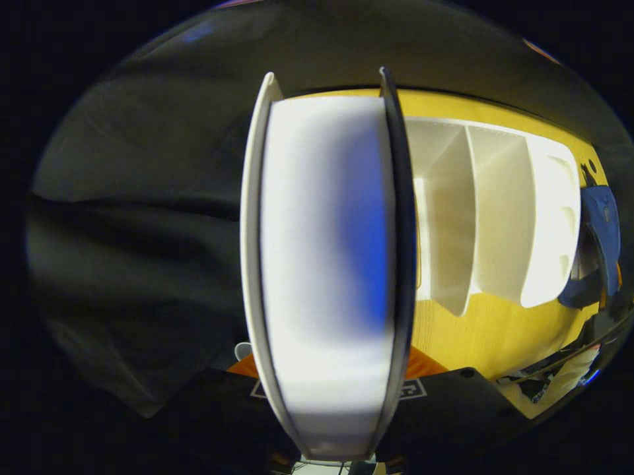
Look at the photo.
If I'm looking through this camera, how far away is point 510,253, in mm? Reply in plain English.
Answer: I'd say 210 mm.
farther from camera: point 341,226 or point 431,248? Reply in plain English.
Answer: Looks like point 431,248.
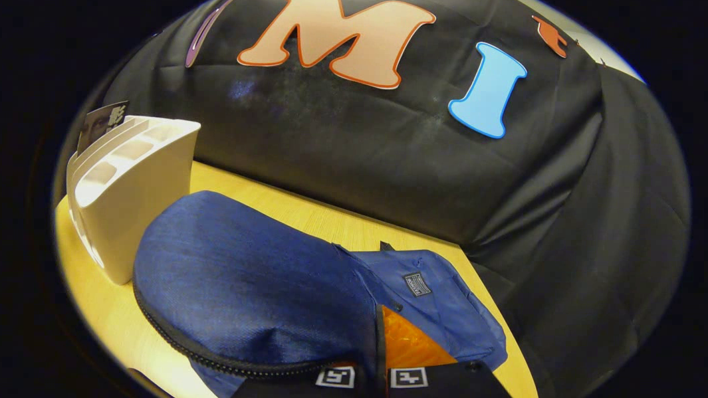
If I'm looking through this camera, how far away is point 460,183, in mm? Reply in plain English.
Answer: I'd say 487 mm.
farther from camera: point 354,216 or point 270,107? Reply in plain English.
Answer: Looks like point 354,216.
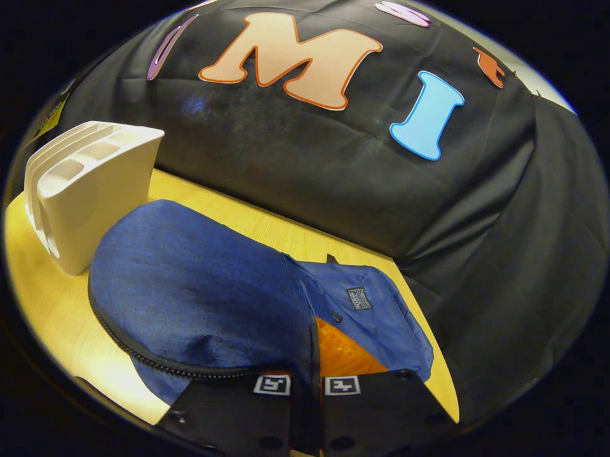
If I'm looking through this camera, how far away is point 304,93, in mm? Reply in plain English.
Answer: I'd say 371 mm.
